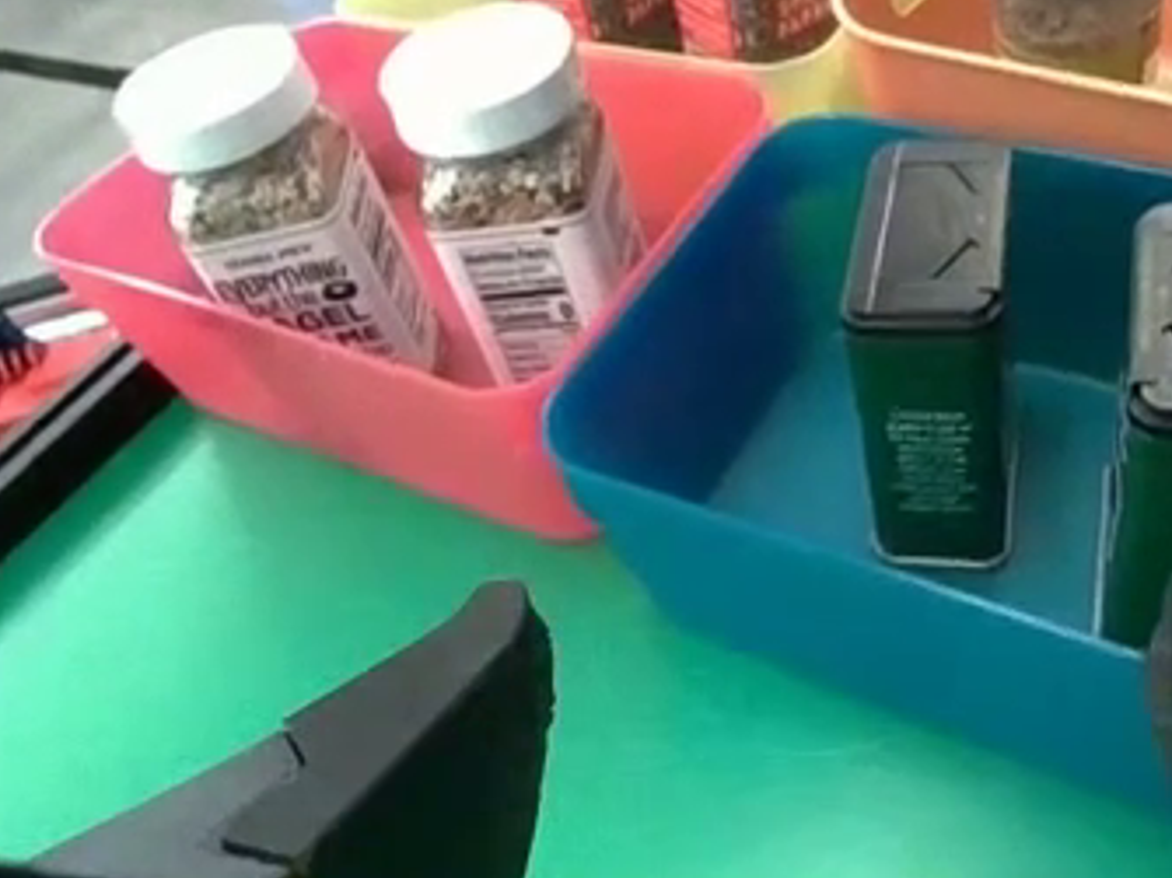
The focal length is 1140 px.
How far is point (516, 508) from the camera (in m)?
0.301
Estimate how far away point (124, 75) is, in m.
2.491
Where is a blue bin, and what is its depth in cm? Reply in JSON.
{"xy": [1082, 645], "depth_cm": 18.4}
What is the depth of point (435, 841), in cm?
7.5
